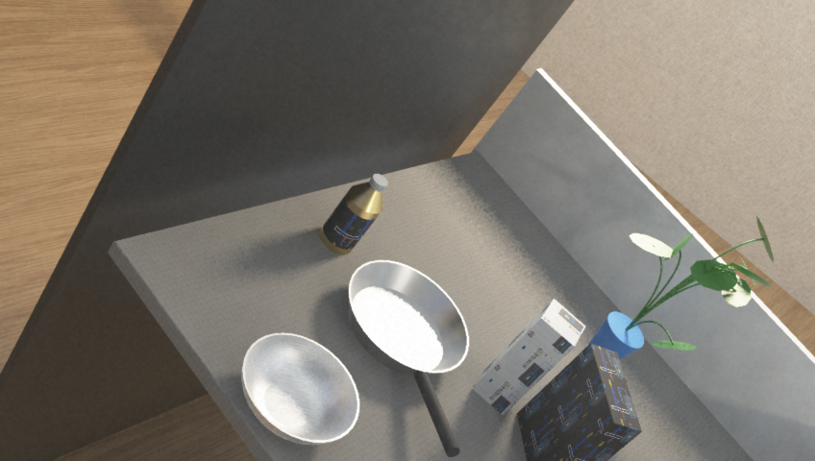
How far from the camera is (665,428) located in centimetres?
201.2

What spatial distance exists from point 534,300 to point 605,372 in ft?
1.44

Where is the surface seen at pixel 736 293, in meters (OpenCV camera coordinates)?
(0.604, 0.115, 1.873)

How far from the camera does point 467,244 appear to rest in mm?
2076

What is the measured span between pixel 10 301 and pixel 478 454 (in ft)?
4.52

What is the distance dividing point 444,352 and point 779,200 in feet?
11.34

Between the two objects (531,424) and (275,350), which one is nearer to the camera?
(275,350)

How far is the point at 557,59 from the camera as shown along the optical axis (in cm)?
494.5

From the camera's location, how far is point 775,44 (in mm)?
4520

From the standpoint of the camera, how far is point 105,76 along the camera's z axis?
10.752ft

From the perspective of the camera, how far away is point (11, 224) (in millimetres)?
2662

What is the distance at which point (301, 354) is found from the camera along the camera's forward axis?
5.149 feet

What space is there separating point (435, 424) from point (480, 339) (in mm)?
325

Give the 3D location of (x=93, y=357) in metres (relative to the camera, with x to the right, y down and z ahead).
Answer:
(-0.609, 0.247, 1.982)

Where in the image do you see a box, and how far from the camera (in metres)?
[580,411], 1.645 metres

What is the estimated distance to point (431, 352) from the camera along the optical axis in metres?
1.78

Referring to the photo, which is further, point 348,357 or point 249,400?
point 348,357

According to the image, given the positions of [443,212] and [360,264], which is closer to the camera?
[360,264]
